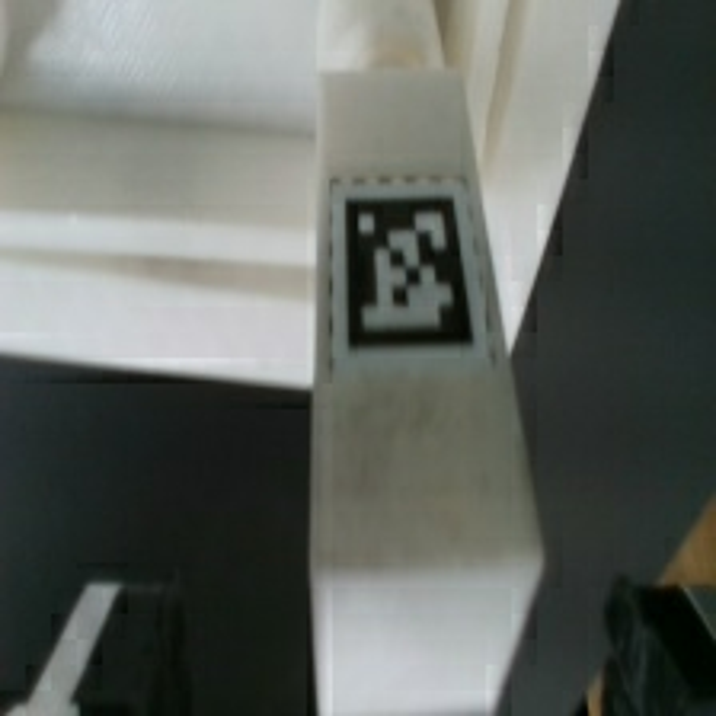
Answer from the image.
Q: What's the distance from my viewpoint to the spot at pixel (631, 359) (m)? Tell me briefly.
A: The distance between the lens and the spot at pixel (631, 359) is 0.21 m.
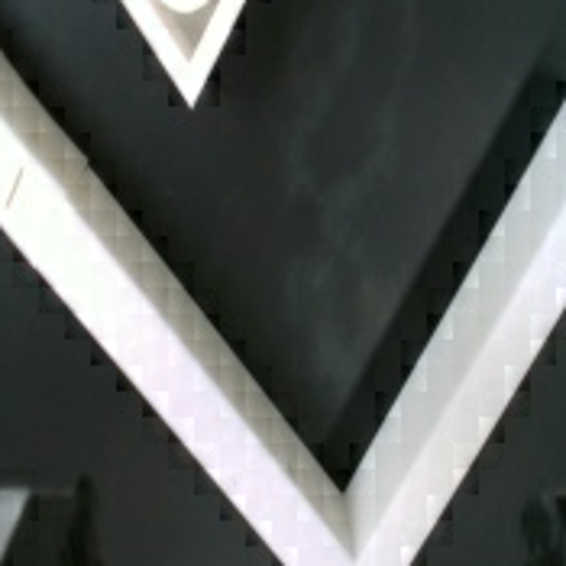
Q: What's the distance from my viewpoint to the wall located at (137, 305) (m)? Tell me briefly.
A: The distance between the lens and the wall located at (137, 305) is 0.20 m.
